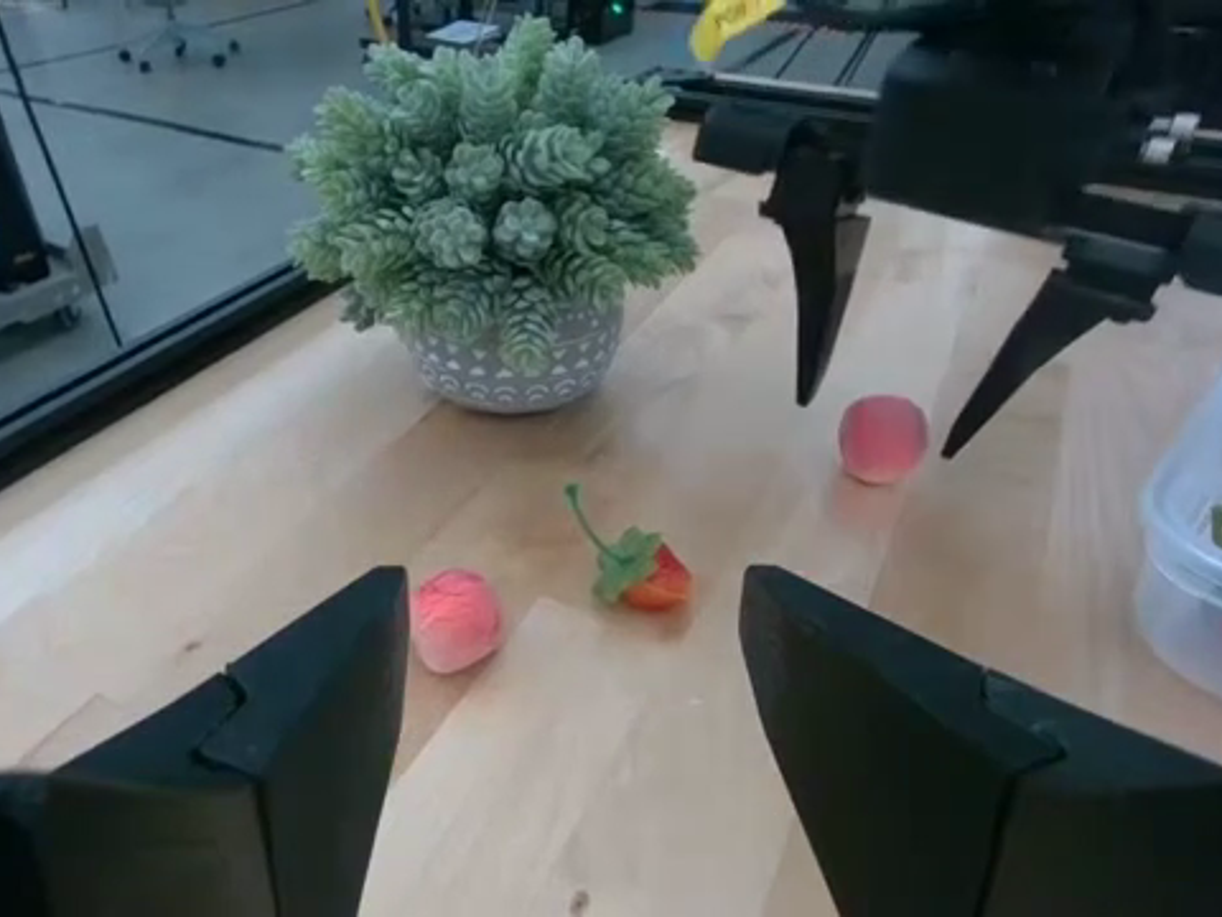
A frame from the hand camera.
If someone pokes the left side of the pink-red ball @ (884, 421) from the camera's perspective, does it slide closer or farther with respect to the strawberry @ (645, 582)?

farther

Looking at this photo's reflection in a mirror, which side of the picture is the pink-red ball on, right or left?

left

